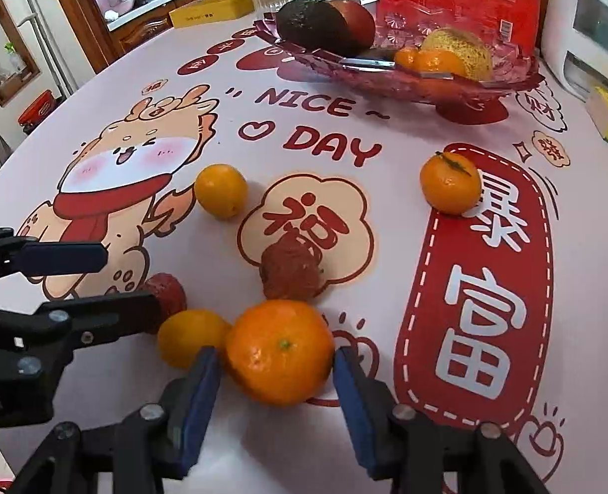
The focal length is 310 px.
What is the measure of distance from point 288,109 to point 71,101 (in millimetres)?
441

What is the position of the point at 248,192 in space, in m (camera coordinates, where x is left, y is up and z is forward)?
(0.036, 0.037, 0.198)

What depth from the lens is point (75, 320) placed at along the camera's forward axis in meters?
0.083

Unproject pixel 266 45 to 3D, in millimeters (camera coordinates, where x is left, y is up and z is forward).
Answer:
(46, 285, 358)

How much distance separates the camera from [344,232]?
0.574 ft

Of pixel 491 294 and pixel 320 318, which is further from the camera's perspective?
pixel 491 294

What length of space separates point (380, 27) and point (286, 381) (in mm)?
399

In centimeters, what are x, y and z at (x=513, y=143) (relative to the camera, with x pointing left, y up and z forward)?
(-19.2, 9.7, 21.7)

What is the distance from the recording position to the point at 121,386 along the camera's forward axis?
5.19 inches

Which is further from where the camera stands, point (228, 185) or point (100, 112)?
point (100, 112)

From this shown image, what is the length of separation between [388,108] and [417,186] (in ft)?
0.322

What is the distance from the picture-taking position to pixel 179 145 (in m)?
0.238

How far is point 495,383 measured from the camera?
12.1 centimetres

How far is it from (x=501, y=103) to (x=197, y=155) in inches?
12.44

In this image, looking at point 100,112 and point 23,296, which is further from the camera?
point 100,112

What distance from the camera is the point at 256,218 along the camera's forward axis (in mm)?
185

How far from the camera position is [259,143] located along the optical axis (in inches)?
8.93

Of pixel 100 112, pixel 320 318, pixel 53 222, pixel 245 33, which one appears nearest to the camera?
pixel 320 318

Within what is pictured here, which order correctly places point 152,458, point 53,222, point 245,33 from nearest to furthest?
point 152,458 → point 53,222 → point 245,33

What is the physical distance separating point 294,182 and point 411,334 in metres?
0.120

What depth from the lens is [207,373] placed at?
0.092m

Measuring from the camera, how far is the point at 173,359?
0.386ft

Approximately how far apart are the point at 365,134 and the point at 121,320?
0.207 meters
